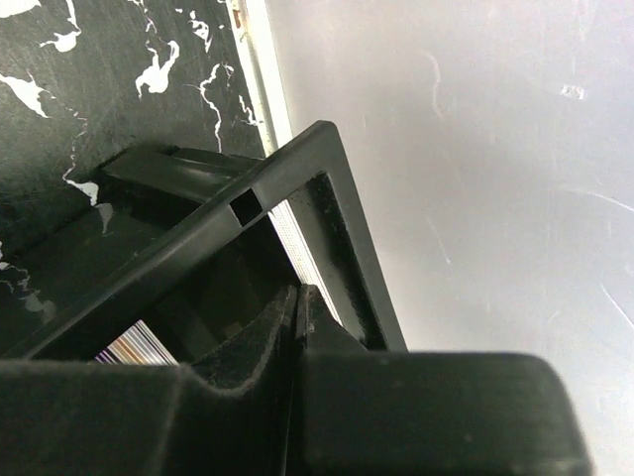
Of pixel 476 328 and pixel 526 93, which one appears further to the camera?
pixel 476 328

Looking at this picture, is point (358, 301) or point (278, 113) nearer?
point (358, 301)

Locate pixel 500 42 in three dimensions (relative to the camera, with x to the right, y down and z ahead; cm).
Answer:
(6.2, -6.6, 14.4)

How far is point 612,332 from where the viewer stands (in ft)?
0.524

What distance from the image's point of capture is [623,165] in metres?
0.133

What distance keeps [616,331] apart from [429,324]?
96mm

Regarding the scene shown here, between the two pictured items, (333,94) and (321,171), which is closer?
(321,171)

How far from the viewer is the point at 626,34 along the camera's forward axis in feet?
0.389

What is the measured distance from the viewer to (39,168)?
0.444 ft

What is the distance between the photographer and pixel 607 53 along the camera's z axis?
12.3 centimetres

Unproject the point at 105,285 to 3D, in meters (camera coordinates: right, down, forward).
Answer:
(-0.045, 0.010, 0.090)

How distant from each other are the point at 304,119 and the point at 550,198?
0.129 metres

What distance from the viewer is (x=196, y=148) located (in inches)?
6.75

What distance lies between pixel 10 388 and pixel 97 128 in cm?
13.2

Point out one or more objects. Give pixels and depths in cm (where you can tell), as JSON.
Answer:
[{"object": "black tray", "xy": [294, 174], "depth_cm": 11.4}, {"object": "credit cards", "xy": [136, 347]}]

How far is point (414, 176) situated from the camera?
19.8 centimetres

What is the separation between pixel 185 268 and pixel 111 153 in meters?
0.075

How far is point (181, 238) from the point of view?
0.317 ft
